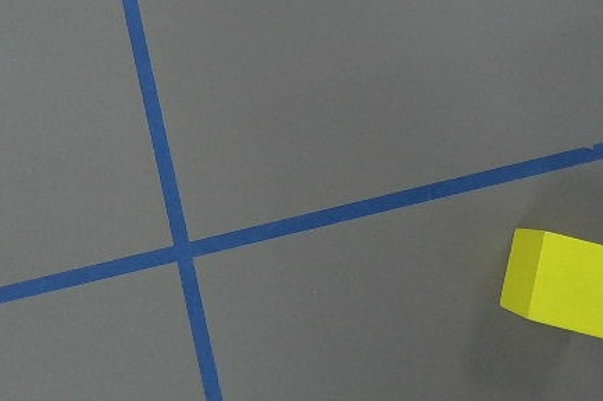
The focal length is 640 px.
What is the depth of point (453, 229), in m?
0.409
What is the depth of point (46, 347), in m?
0.404
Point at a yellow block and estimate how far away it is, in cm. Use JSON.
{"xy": [564, 282], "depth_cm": 35.6}
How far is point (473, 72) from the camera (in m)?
0.422
